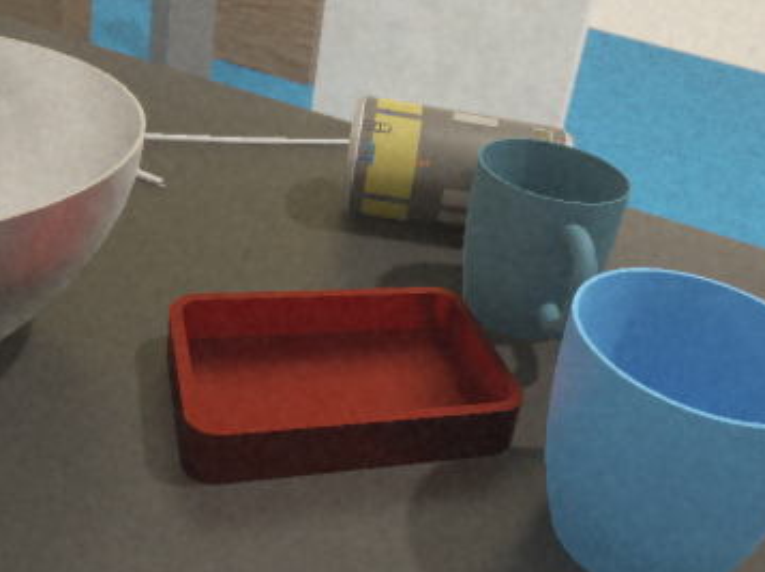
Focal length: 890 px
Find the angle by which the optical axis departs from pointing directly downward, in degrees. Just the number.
59

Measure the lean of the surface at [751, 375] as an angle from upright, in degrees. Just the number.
3

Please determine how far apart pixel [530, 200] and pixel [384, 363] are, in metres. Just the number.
0.094

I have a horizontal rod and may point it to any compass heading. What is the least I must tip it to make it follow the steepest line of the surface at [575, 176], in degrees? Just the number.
89

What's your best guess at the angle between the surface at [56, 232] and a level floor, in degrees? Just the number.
81

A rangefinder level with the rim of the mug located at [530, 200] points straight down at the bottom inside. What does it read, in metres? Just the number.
0.073

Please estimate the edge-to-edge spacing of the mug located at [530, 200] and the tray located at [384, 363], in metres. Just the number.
0.017

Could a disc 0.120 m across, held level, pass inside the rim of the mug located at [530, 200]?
nope

